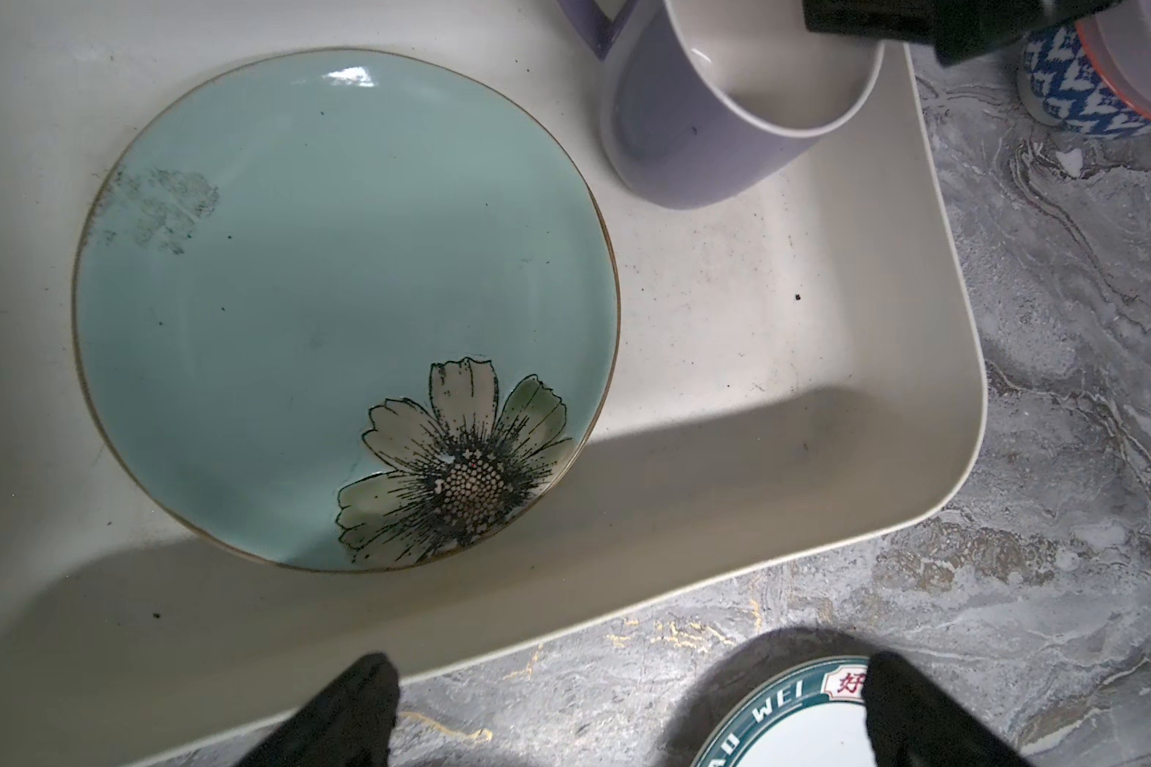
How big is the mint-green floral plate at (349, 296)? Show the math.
True size ≈ 20.1 cm
Opposite edges: (346, 50), (346, 570)
Apparent size = 570 − 50 = 520 px
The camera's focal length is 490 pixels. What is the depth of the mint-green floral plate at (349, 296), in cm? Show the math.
Distance from the camera = focal length × true size / apparent size = 490 × 20.1 / 520 = 18.9 cm
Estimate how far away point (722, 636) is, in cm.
23.7
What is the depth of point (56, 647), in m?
0.180
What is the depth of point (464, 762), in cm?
20.9
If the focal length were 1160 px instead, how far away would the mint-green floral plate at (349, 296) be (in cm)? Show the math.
Distance from the camera = focal length × true size / apparent size = 1160 × 20.1 / 520 = 44.8 cm
